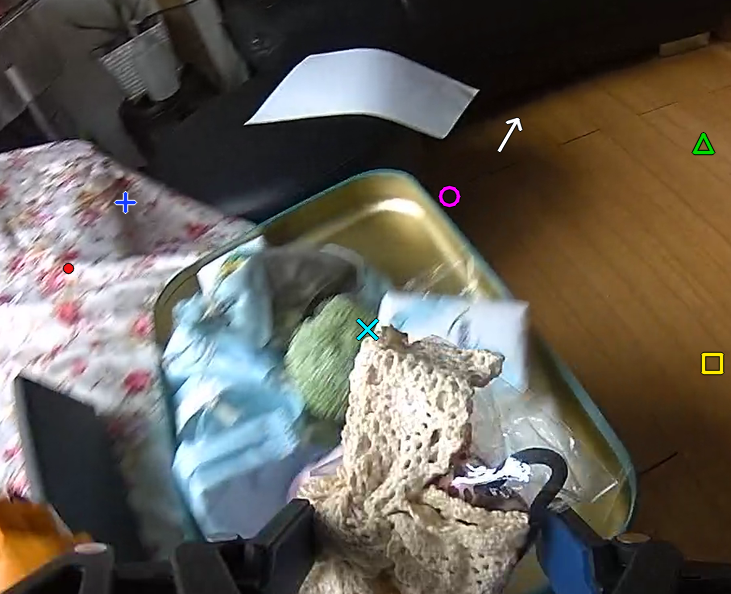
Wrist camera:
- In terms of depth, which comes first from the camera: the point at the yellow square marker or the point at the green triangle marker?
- the point at the yellow square marker
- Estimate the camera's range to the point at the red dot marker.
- about 18.9 inches
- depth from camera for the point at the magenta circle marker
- about 38.2 inches
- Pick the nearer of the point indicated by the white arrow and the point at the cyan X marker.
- the point at the cyan X marker
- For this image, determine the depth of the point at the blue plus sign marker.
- about 23.3 inches
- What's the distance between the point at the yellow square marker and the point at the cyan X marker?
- about 21.6 inches
